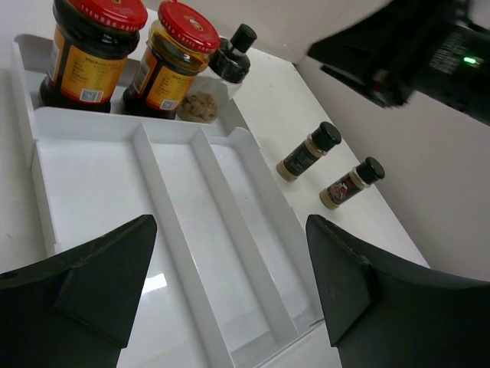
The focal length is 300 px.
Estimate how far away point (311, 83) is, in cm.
86.8
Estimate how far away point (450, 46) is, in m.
0.230
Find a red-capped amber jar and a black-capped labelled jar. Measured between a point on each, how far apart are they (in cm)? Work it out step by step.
Red-capped amber jar: pixel (96, 34), depth ~ 22.8 cm
Black-capped labelled jar: pixel (370, 172), depth ~ 45.6 cm
Difference across the image ~ 32.6 cm
Depth difference = 45.6 - 22.8 = 22.8 cm
Distance = sqrt(difference across the image**2 + depth difference**2) = sqrt(32.6**2 + 22.8**2) = 39.8 cm
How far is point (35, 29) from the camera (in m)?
0.356
